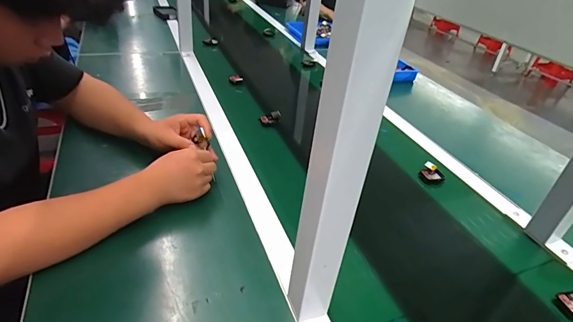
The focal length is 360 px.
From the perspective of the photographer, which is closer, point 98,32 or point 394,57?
point 394,57

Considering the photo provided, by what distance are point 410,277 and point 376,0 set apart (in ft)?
1.876

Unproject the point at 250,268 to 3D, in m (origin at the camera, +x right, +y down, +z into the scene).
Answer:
(-0.050, 0.147, 0.493)

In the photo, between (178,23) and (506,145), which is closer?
(506,145)

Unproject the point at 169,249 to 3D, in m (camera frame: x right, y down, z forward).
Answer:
(-0.165, 0.125, 0.510)

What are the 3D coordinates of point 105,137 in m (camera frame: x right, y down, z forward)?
(-0.361, -0.048, 0.716)

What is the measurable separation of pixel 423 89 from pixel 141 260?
0.956 m

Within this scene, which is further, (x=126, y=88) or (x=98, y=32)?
(x=98, y=32)

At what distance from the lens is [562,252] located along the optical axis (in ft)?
1.905

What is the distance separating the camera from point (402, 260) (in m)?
0.667

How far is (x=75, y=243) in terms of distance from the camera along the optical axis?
475mm

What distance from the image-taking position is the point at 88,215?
1.591 feet

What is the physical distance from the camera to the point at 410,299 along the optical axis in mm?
716

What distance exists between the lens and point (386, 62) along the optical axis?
0.265 meters

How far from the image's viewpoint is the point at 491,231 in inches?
24.07

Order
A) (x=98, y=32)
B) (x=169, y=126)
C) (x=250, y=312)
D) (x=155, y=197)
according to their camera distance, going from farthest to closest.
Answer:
(x=98, y=32) → (x=169, y=126) → (x=155, y=197) → (x=250, y=312)

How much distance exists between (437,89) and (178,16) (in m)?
0.974

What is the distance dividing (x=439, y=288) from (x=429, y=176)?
217 mm

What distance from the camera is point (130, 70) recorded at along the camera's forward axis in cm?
100.2

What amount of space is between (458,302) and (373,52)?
2.138ft

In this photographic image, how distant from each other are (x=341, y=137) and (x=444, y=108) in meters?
0.823

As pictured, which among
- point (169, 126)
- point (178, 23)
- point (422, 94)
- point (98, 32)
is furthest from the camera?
point (178, 23)

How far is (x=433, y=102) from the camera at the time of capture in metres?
1.039
